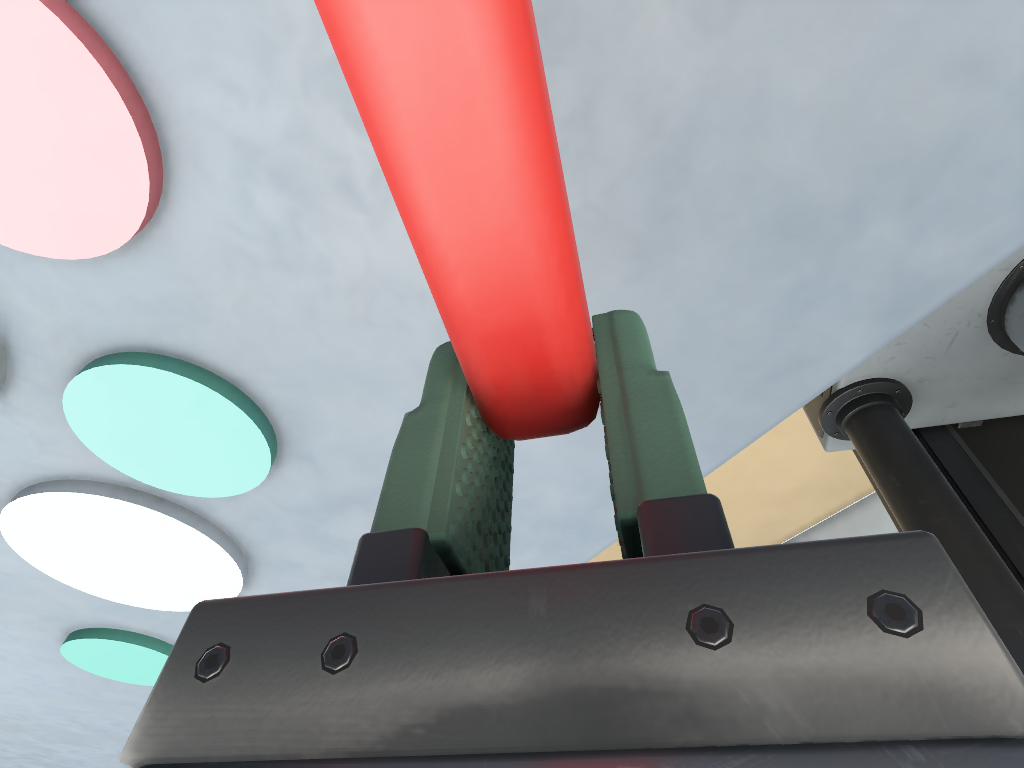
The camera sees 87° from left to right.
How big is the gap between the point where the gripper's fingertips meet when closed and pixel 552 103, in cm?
13.3

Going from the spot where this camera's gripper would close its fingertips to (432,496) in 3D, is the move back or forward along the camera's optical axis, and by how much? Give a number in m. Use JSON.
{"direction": "back", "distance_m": 0.042}

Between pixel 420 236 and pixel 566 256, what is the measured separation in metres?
0.023

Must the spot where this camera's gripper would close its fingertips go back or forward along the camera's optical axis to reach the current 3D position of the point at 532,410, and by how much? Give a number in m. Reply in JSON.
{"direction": "back", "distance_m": 0.028}

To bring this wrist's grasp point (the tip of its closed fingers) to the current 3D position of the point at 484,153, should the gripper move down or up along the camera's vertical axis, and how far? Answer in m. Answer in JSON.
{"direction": "up", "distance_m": 0.031}

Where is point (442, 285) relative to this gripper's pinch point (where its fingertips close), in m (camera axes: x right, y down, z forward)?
(-0.020, -0.017, -0.045)

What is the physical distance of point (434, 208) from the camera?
0.077 m

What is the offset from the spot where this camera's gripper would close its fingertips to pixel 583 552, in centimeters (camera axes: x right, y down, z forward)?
(4.7, 13.1, 28.9)

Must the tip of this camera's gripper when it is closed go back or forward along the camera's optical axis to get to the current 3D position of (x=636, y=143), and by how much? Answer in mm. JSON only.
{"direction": "forward", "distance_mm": 85}

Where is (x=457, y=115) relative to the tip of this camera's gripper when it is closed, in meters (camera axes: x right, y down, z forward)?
(-0.016, -0.035, -0.062)

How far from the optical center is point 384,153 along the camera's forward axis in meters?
0.074

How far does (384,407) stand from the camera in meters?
0.322

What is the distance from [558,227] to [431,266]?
2.1cm

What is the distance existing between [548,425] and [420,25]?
68mm

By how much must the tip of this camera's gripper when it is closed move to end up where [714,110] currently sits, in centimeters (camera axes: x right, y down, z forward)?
(6.9, -10.6, 7.5)

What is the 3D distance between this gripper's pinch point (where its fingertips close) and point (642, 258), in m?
0.142

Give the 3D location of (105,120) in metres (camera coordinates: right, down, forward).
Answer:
(-0.157, -0.102, 0.208)

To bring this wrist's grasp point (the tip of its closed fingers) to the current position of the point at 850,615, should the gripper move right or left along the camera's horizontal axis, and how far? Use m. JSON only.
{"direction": "right", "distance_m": 0.025}

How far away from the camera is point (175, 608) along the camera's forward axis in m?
0.491

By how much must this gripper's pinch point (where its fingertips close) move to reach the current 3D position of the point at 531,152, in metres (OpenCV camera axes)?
(-0.006, -0.032, -0.058)
